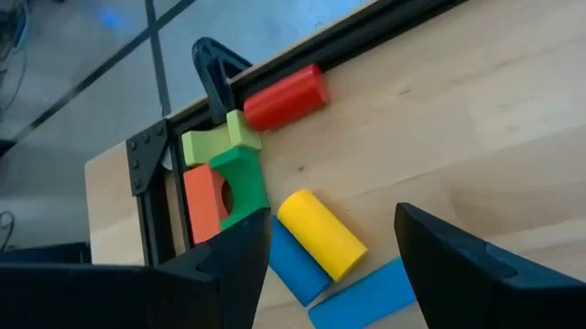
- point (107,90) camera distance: 192 cm.
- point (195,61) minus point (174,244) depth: -4 cm.
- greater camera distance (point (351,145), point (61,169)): Point (61,169).
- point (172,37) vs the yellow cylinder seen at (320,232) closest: The yellow cylinder seen at (320,232).
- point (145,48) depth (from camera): 177 cm.
